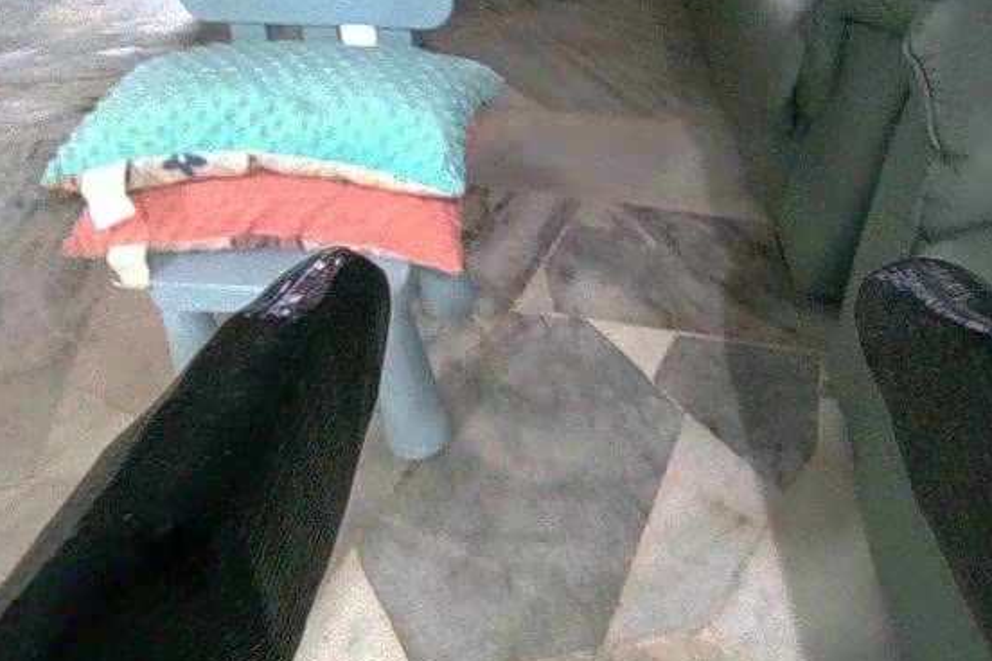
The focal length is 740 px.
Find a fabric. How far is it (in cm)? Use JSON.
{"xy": [383, 110], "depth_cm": 78.5}
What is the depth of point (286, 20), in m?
0.942
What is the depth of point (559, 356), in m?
1.140
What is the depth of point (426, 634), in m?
0.827
